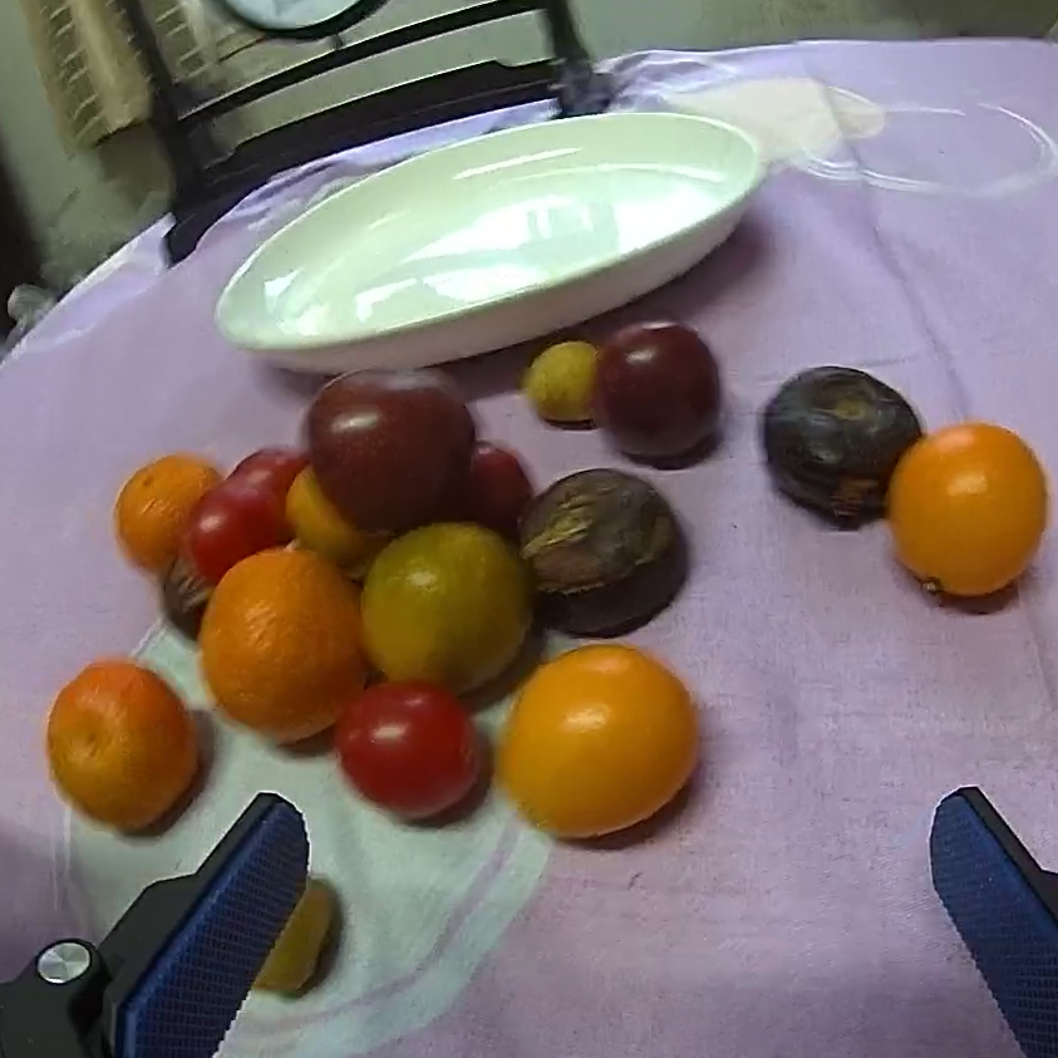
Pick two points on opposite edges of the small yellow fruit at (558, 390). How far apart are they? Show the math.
Actual span ≈ 2.5 cm
Opposite edges: (556, 423), (561, 343)
Span in the image = √((561 - 556)² + (423 - 343)²) = 80 px
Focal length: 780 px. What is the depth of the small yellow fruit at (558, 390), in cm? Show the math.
Distance = focal length · actual span / span in the image = 780 · 2.5 / 80 = 24.4 cm
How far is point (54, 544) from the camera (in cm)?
27.1
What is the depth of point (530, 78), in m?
0.465
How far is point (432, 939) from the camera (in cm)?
13.8
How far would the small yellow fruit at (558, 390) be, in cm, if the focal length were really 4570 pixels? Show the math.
Distance = focal length · actual span / span in the image = 4570 · 2.5 / 80 = 142.8 cm
